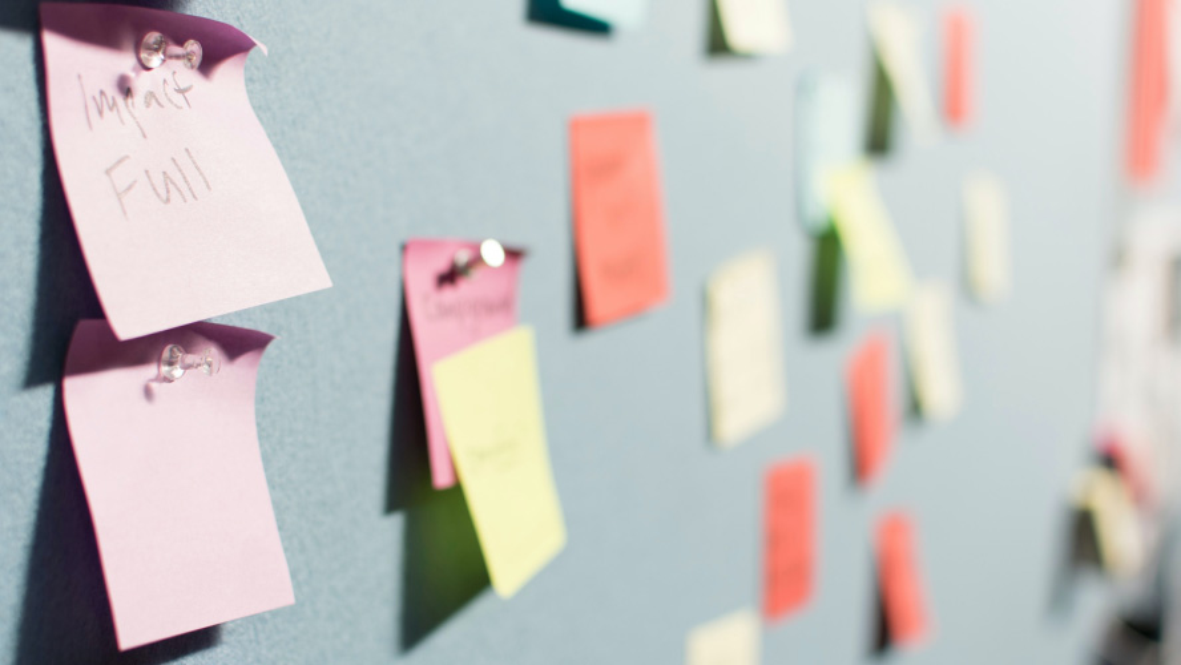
Input: Do you think the surface at (556, 149) or the white sticky note at (744, 347) is closer to the camera?
Output: The surface at (556, 149)
Input: Guess how far the orange sticky note at (616, 216) is from the lens.
Output: Approximately 0.418 metres
Input: So how far away from us is the red sticky note at (452, 321) in this picture?
Output: Approximately 0.362 metres
